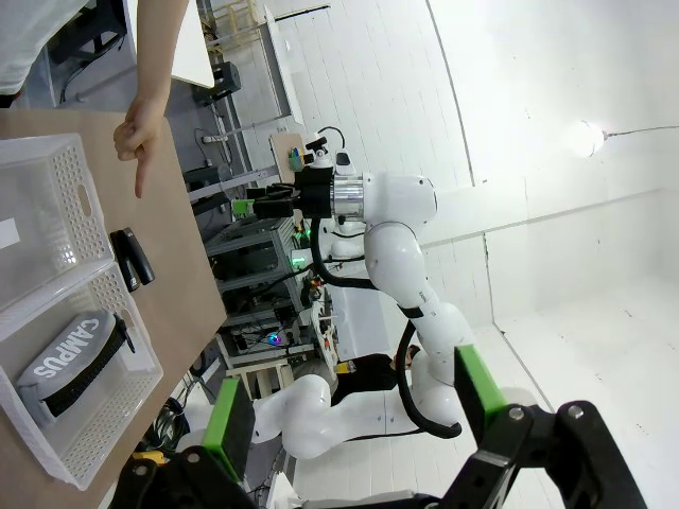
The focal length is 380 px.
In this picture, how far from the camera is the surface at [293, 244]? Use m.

The depth is 2.435m.

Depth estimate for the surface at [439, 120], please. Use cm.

It's roughly 346.4cm from the lens.

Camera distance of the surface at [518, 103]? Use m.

The surface at [518, 103] sits about 3.300m away.

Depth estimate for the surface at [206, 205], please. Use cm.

It's 265.4cm away.

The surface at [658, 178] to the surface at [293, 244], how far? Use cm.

I get 413.8cm.

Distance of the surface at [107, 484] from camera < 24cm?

No.

